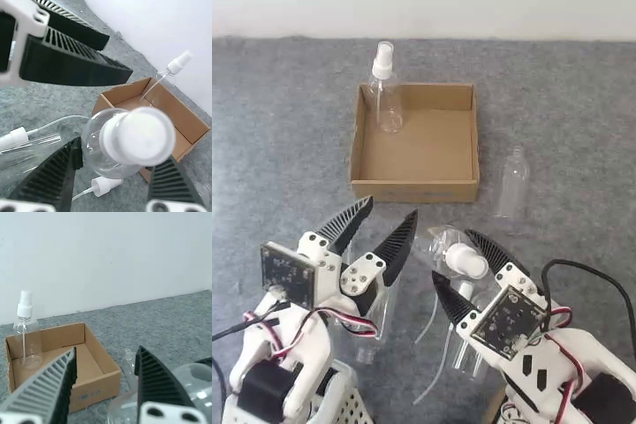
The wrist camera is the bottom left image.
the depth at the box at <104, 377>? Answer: Around 14.0 in.
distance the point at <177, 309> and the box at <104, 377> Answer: Around 17.3 in.
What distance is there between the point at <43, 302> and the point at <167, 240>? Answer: Around 17.2 in.
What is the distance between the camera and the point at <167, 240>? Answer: Around 25.7 in.
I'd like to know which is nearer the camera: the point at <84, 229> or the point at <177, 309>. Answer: The point at <84, 229>.
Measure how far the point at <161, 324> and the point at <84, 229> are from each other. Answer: Around 13.8 in.
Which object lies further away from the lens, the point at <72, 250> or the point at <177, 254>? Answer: The point at <177, 254>.
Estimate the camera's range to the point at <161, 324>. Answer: Around 24.2 in.
